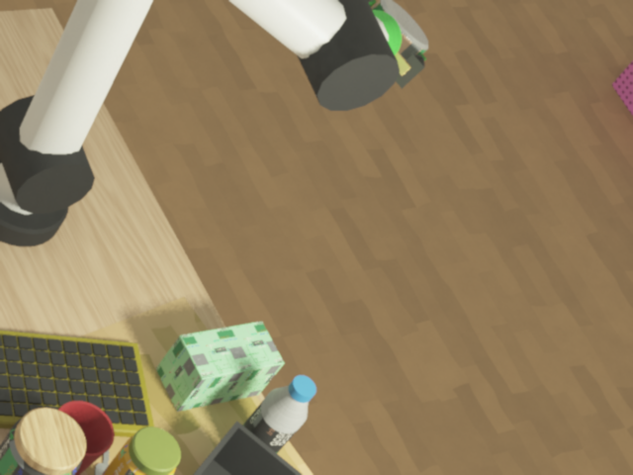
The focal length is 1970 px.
0.12 m wide hole, the bottle pass or not Answer: yes
real length of the box? Tell me briefly. Answer: The longest visible dimension of the box is 0.15 m.
